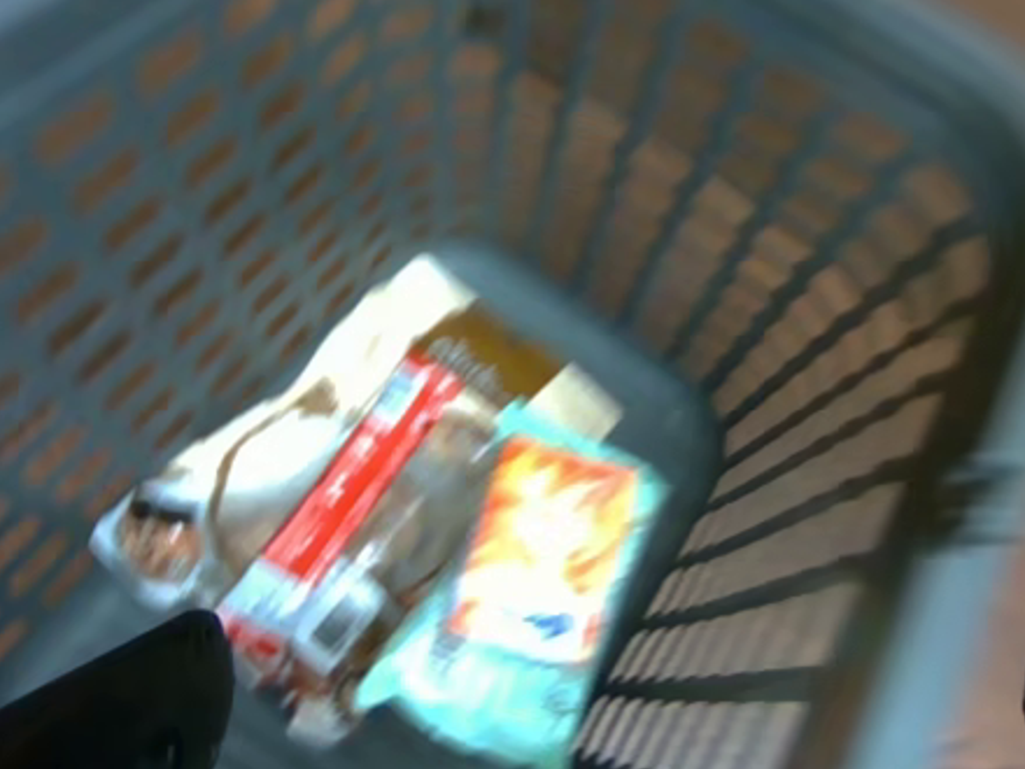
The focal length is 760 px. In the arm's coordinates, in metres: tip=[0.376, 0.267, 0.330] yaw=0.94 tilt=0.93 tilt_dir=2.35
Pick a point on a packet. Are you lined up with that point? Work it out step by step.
Packet: at (488, 662)
Where the gripper would land if lowered straight down: (486, 719)
Gap right in the image ≈ -0.001 m
Gap up in the image ≈ 0.019 m
Image right, in the arm's axes = (cos(yaw), sin(yaw)) = (cos(0.94), sin(0.94)) = (0.590, 0.808)
Image up, in the arm's axes = (-sin(yaw), cos(yaw)) = (-0.808, 0.590)
Move = gap right × image right + gap up × image up = -0.001 × (0.590, 0.808) + 0.019 × (-0.808, 0.590) = (-0.016, 0.010) m
New position = tip + move = (0.376, 0.267) + (-0.016, 0.010) = (0.360, 0.277) m
Length of the move = √((-0.016)² + 0.010²) = 0.019 m
Lined up (within 0.02 m)? 0.019 < 0.02, so yes
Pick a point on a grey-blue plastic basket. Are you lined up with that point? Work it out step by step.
Grey-blue plastic basket: at (737, 168)
Where the gripper would land if lowered straight down: (486, 719)
Gap right in the image ≈ 0.086 m
Gap up in the image ≈ 0.223 m
Image right, in the arm's axes = (cos(yaw), sin(yaw)) = (cos(0.94), sin(0.94)) = (0.590, 0.808)
Image up, in the arm's axes = (-sin(yaw), cos(yaw)) = (-0.808, 0.590)
Move = gap right × image right + gap up × image up = 0.086 × (0.590, 0.808) + 0.223 × (-0.808, 0.590) = (-0.129, 0.201) m
New position = tip + move = (0.376, 0.267) + (-0.129, 0.201) = (0.247, 0.468) m
Length of the move = √((-0.129)² + 0.201²) = 0.239 m
Lined up (within 0.02 m)? 0.239 ≥ 0.02, so no
